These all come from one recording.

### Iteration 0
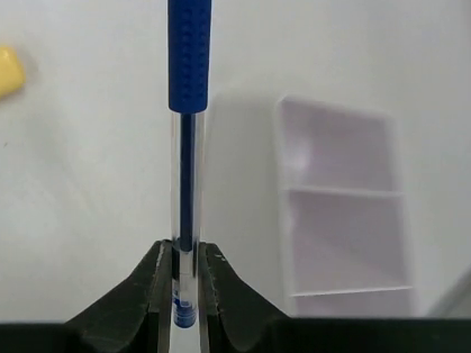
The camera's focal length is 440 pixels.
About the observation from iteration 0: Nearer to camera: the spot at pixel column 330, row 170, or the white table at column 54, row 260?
the white table at column 54, row 260

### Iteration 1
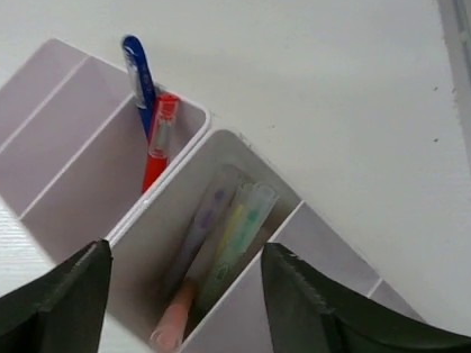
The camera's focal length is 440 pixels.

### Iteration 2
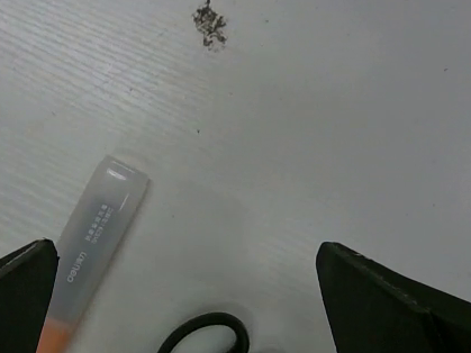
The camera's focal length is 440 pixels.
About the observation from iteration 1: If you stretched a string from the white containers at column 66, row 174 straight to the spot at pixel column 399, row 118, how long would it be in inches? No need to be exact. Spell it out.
nine inches
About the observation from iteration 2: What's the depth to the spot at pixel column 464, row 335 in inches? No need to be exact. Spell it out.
three inches
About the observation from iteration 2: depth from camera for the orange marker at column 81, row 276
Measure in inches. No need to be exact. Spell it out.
seven inches
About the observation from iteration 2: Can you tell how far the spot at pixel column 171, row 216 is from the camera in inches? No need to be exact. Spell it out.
eight inches
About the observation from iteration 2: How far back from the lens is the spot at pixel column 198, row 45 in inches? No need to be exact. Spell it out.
eight inches
